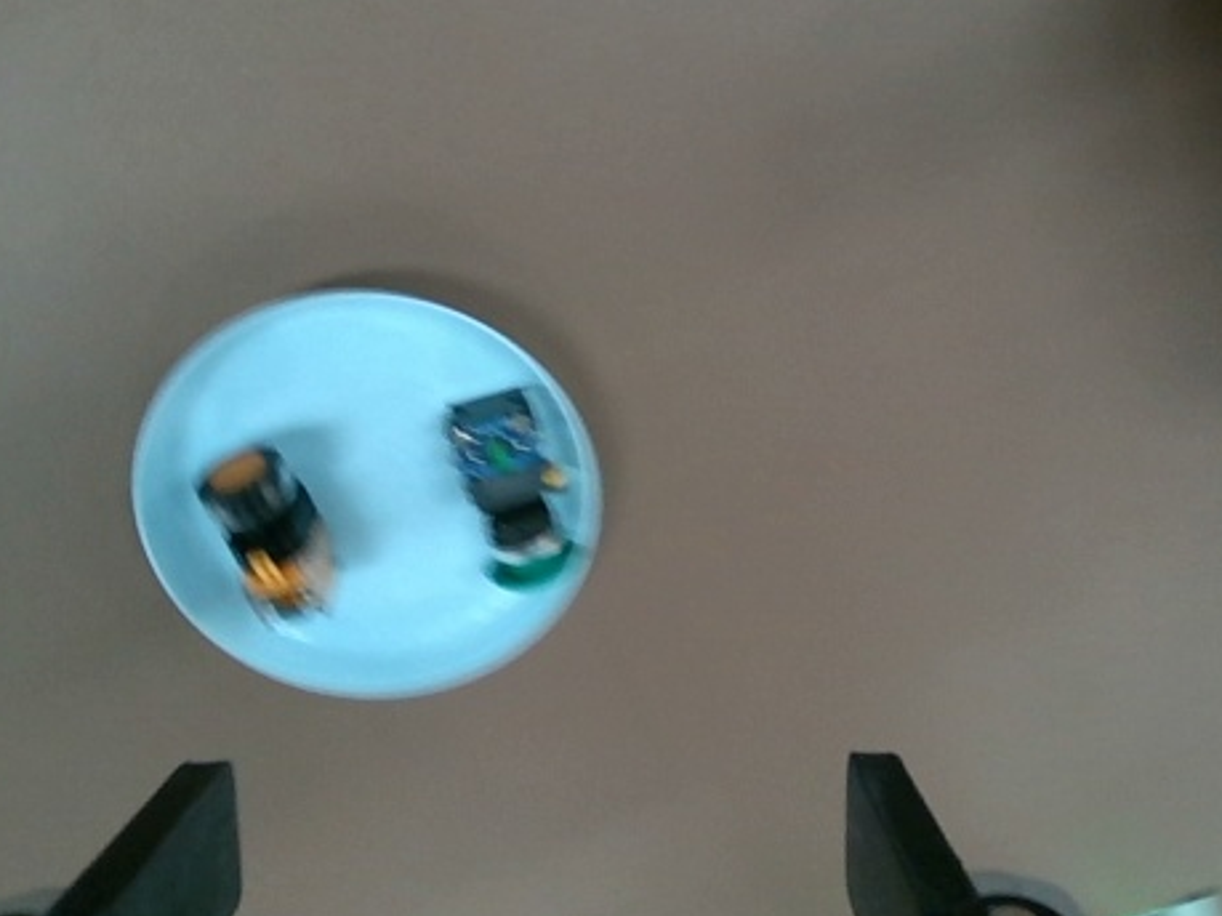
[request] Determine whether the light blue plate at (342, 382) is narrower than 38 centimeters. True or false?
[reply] True.
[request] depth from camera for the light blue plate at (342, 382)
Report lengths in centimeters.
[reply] Maybe 41.7 centimeters.
